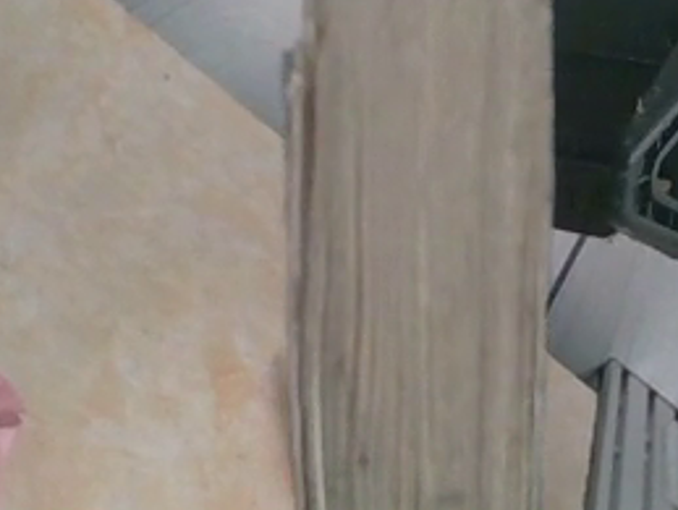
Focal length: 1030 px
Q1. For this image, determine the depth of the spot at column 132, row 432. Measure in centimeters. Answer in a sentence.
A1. The range from the camera to the spot at column 132, row 432 is 50.6 centimeters.

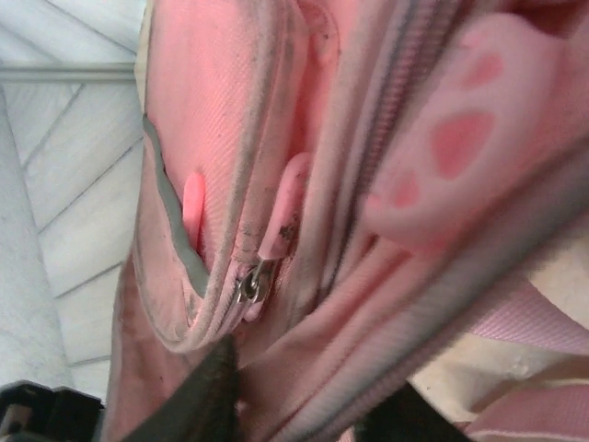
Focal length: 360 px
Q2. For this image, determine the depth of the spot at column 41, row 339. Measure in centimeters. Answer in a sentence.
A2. The range from the camera to the spot at column 41, row 339 is 69.1 centimeters.

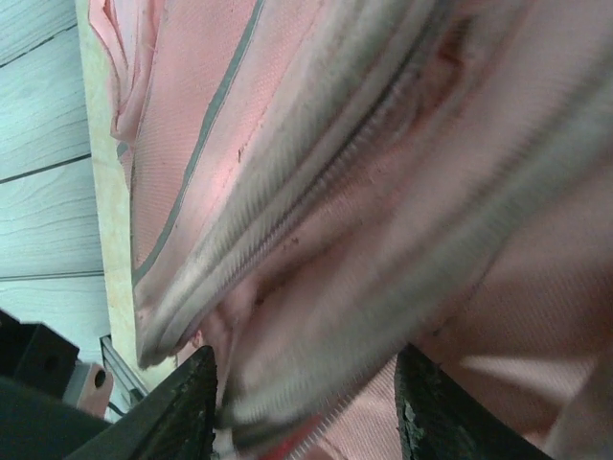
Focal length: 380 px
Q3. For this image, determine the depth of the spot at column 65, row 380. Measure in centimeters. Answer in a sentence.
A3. The range from the camera to the spot at column 65, row 380 is 16.0 centimeters.

